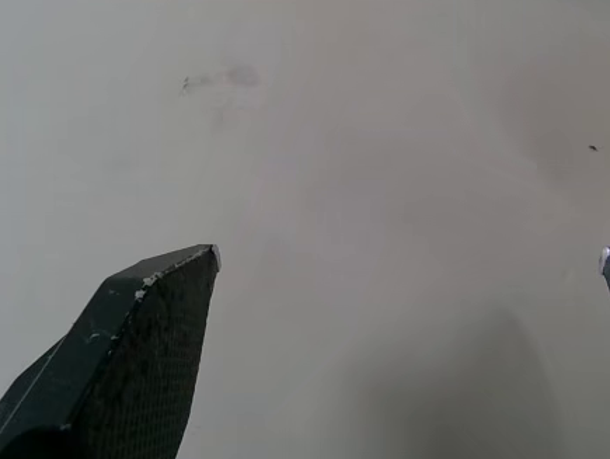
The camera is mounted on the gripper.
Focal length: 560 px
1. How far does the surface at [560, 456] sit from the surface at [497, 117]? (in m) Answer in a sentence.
The surface at [497, 117] and the surface at [560, 456] sit about 0.097 m from each other.
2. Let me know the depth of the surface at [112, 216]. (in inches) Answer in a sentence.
The estimated depth of the surface at [112, 216] from the camera is 5.8 in.
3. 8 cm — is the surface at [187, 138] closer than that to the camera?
No
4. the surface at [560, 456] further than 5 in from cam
No
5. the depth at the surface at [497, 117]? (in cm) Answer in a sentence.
The estimated depth of the surface at [497, 117] from the camera is 16.0 cm.
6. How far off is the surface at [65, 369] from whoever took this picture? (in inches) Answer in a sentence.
The camera sees the surface at [65, 369] at a depth of 2.5 in.
